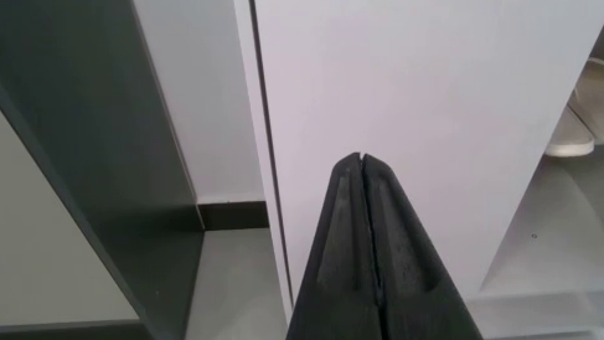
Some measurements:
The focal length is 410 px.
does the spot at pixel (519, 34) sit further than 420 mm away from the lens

no

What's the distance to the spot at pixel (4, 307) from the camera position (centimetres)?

Looks like 49.3 cm.

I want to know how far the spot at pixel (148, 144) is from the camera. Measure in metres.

Roughly 0.562 m from the viewpoint.

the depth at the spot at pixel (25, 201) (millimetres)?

I'd say 367 mm.

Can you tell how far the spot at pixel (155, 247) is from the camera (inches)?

Estimated at 22.2 in.

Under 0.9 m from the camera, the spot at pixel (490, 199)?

yes

